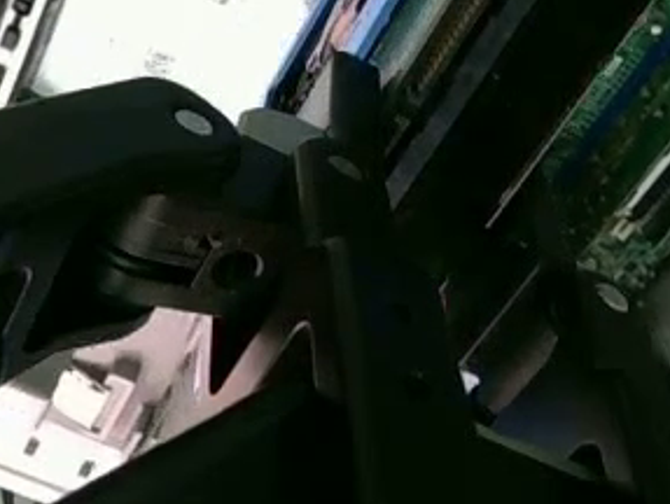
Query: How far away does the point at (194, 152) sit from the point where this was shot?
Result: It's 10.6 cm away.
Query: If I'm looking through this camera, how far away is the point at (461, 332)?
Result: 13.5 cm.
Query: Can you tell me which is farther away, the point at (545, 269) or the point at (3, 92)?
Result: The point at (3, 92) is farther.
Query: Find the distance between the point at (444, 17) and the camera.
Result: That's 13.2 cm.
